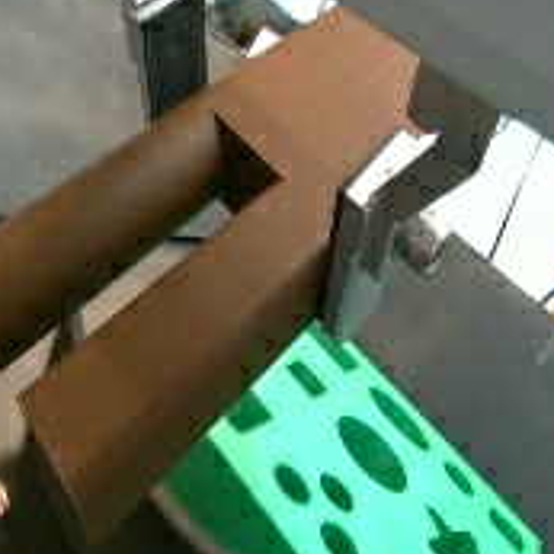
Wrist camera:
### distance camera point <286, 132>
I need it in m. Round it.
0.15 m

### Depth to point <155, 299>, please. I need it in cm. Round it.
11 cm

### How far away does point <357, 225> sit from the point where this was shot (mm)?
113 mm

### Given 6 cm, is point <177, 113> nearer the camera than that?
No

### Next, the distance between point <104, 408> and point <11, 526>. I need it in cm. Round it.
14 cm

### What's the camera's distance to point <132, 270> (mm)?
431 mm

